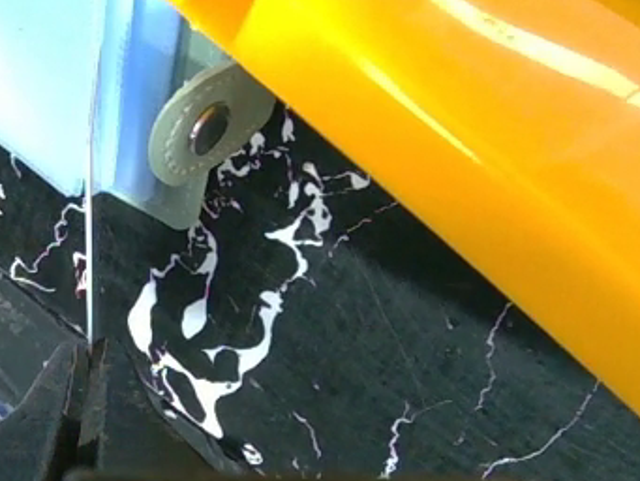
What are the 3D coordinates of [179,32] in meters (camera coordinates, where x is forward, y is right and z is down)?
(0.165, -0.029, -0.042)

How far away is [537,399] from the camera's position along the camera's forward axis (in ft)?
0.57

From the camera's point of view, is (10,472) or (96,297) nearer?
(10,472)

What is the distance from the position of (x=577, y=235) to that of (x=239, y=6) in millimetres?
35

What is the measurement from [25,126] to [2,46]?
20 mm

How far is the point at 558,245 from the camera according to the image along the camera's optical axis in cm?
7.2

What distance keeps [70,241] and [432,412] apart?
108 mm

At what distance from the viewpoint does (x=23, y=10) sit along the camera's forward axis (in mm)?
182

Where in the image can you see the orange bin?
[556,179]

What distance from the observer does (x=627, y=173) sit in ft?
0.26

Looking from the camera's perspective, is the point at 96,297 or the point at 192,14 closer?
the point at 192,14

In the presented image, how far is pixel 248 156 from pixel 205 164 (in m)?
0.03

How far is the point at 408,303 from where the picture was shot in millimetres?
179

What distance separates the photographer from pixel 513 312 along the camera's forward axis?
16.9 cm

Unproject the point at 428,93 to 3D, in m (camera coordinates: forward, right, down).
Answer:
(0.072, 0.009, -0.012)

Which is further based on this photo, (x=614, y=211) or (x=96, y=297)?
(x=96, y=297)

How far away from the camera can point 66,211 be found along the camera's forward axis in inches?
8.65

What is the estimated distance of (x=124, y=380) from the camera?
117 millimetres
